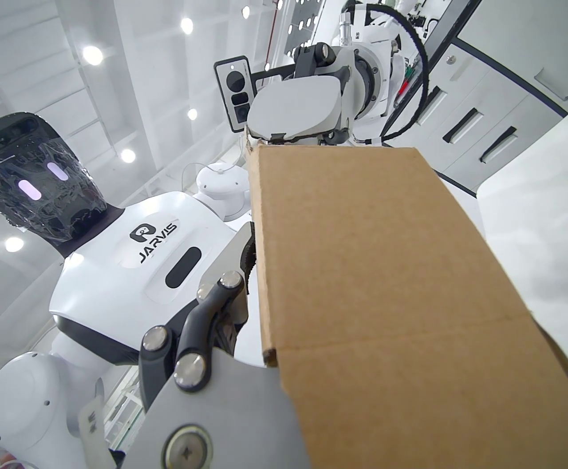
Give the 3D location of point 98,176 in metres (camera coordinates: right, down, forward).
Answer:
(-3.125, -0.939, 3.760)

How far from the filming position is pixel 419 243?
6.9cm

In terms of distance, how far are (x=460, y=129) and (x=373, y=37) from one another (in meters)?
0.689

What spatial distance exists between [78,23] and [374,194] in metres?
5.088

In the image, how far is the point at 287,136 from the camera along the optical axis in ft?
0.403

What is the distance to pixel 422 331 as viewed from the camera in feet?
0.178

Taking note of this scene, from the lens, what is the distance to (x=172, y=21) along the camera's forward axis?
11.874 feet

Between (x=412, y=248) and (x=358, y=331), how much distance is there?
34mm

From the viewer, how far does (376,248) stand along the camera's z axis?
0.068m

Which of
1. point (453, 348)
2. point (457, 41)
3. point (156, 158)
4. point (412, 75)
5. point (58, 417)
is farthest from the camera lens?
point (156, 158)

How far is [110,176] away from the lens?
392.5 cm

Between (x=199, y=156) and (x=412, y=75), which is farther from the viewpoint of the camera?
(x=199, y=156)

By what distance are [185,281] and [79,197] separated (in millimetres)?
254

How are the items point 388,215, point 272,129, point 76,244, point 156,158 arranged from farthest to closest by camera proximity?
point 156,158 > point 76,244 > point 272,129 > point 388,215

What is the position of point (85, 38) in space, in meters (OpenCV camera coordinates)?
(-2.897, -2.967, 3.010)

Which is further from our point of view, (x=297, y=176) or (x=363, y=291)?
(x=297, y=176)

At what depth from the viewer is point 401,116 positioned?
2.392 ft

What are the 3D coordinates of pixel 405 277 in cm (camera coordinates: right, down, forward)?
(4.0, 1.5, 6.3)

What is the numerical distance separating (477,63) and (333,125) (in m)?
0.782

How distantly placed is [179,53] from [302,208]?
5495mm

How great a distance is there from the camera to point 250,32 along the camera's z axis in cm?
518.1

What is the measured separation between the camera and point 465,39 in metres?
0.498

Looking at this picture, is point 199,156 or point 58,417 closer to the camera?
point 58,417
